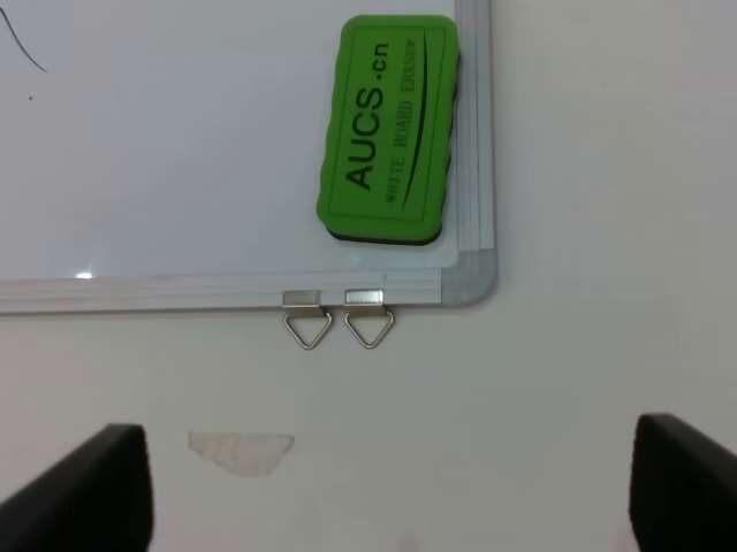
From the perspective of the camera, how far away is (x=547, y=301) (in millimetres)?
333

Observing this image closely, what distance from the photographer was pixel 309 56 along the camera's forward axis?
14.88 inches

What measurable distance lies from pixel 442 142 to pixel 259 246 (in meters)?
0.107

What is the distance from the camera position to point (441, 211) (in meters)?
0.330

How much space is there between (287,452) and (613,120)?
22.7cm

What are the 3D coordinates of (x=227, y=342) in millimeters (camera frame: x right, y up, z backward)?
(-73, -33, -355)

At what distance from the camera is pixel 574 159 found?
1.131 ft

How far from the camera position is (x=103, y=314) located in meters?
0.370

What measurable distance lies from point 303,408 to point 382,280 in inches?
2.91

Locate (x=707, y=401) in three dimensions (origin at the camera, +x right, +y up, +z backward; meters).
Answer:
(0.149, -0.055, -0.314)

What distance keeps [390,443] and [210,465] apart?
0.296ft

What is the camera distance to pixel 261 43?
38.4 centimetres

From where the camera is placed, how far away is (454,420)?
0.330 metres

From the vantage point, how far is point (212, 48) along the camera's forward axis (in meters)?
0.389

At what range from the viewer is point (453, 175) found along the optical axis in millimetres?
346

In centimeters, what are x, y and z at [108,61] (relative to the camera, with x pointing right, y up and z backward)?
(-14.8, 12.2, -39.8)

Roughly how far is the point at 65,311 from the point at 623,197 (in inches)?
11.42

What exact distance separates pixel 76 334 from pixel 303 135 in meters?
0.158
